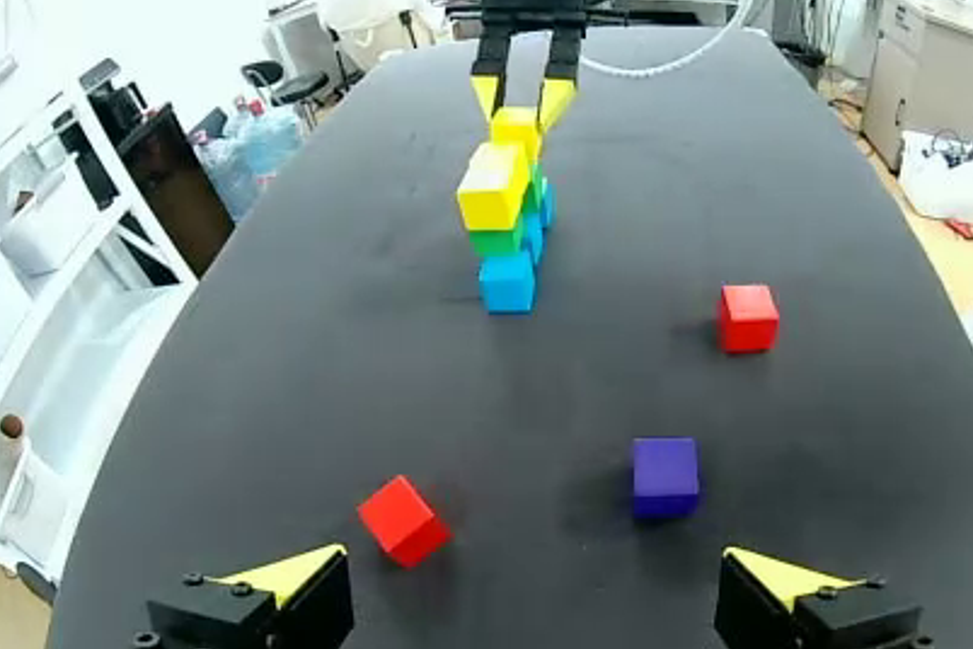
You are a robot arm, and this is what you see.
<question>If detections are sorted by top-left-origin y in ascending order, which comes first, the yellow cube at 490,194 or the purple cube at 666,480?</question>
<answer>The yellow cube</answer>
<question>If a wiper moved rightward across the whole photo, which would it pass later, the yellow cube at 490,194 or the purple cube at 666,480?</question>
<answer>The purple cube</answer>
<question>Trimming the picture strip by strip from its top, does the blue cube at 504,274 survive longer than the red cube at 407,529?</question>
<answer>No</answer>
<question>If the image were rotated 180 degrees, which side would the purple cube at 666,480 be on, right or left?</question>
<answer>Left</answer>
